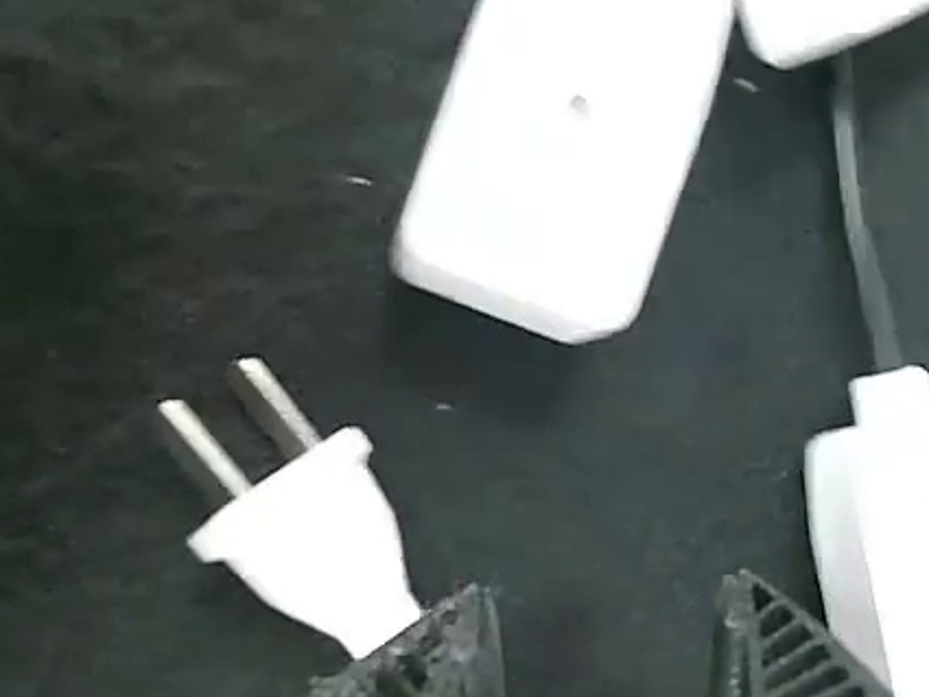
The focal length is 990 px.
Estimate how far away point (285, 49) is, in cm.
12.8
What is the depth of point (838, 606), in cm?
15.3
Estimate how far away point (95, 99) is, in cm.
12.3
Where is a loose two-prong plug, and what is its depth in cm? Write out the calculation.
Location: (309, 540)
Opposite edges: (189, 545), (376, 483)
Size in the image = √((376 - 189)² + (545 - 483)²) = 197 px
Real size ≈ 2.6 cm
Depth = focal length · real size / size in the image = 990 · 2.6 / 197 = 13.1 cm
